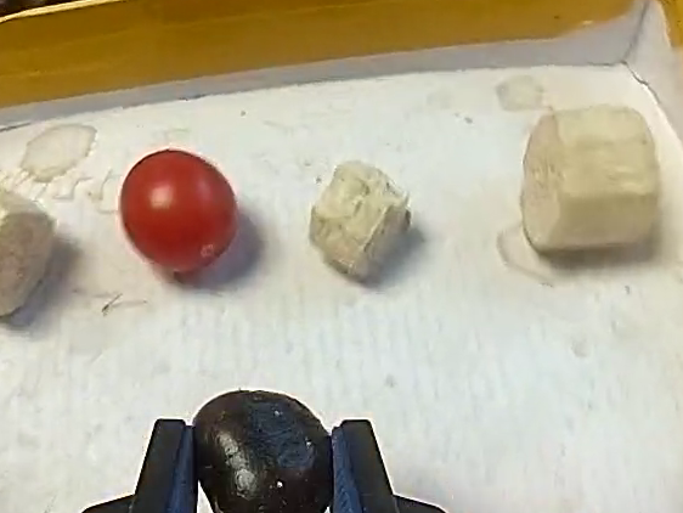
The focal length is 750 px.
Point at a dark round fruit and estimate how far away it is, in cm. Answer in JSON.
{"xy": [266, 466], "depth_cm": 11.2}
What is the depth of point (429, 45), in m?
0.219
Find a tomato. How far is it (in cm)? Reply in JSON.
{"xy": [178, 210], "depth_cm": 17.9}
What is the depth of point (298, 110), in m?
0.224
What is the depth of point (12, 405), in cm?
17.9
